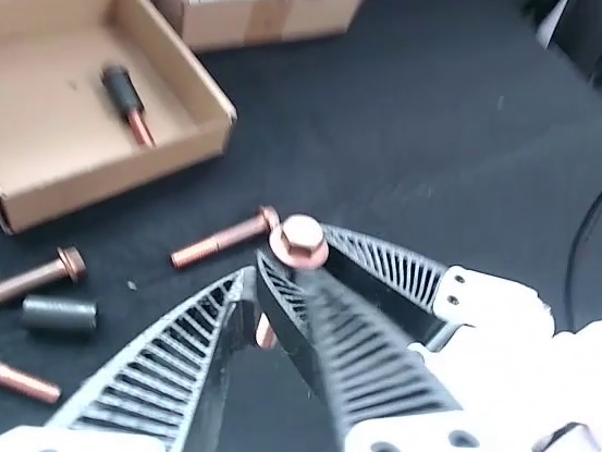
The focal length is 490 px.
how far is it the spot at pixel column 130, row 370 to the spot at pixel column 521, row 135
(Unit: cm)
approx 51.0 centimeters

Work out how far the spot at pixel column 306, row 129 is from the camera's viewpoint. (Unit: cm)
The spot at pixel column 306, row 129 sits about 41.0 centimeters away.

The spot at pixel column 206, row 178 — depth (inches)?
Maybe 13.7 inches.

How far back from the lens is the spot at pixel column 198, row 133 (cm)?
Estimated at 31.3 centimeters.

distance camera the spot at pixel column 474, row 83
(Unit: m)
0.534 meters or so.

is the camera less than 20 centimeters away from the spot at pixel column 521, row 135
Nope.

